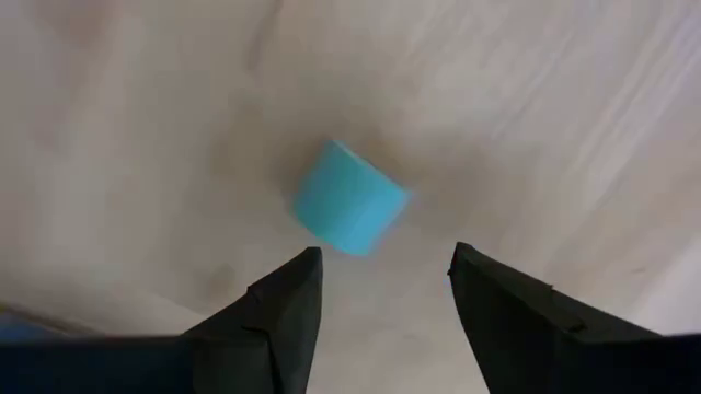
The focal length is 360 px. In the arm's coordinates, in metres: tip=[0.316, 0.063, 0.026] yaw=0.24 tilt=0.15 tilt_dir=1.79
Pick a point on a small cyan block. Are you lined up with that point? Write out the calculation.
Small cyan block: at (348, 215)
Where the gripper would land: (382, 238)
Gap right in the picture ≈ -0.012 m
Gap up in the picture ≈ 0.010 m
Picture right, in the arm's axes = (cos(yaw), sin(yaw)) = (cos(0.24), sin(0.24)) = (0.971, 0.238)
Picture up, in the arm's axes = (-sin(yaw), cos(yaw)) = (-0.238, 0.971)
Move = gap right * picture right + gap up * picture up = -0.012 * (0.971, 0.238) + 0.010 * (-0.238, 0.971) = (-0.014, 0.007) m
Goal = tip + move = (0.316, 0.063) + (-0.014, 0.007) = (0.302, 0.070) m
Length of the move = sqrt((-0.014)^2 + 0.007^2) = 0.016 m
Lined up (within 0.02 m)? 0.016 < 0.02, so yes
